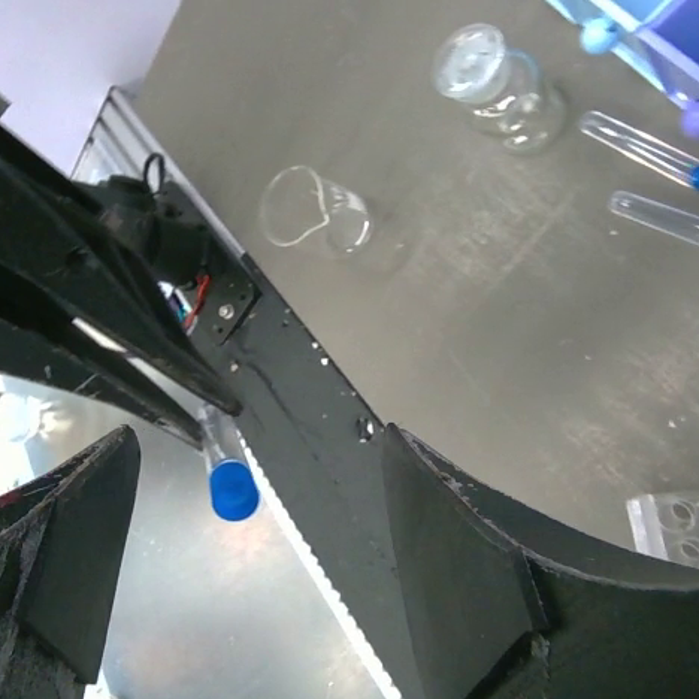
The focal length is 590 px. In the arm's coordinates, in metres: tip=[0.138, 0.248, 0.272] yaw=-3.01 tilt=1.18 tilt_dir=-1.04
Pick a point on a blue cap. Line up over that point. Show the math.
Blue cap: at (233, 489)
Going straight down, the gripper lands at: (572, 447)
Gap right in the picture ~ -0.013 m
Gap up in the picture ~ -0.012 m
Picture right, in the arm's axes = (cos(yaw), sin(yaw)) = (cos(-3.01), sin(-3.01)) = (-0.991, -0.131)
Picture up, in the arm's axes = (-sin(yaw), cos(yaw)) = (0.131, -0.991)
Move = gap right * picture right + gap up * picture up = -0.013 * (-0.991, -0.131) + (-0.012) * (0.131, -0.991) = (0.011, 0.014) m
New position = tip + move = (0.138, 0.248) + (0.011, 0.014) = (0.149, 0.262) m
Distance to move = sqrt(0.011**2 + 0.014**2) = 0.018 m
Already lined up (within 0.02 m)? 0.018 < 0.02, so yes
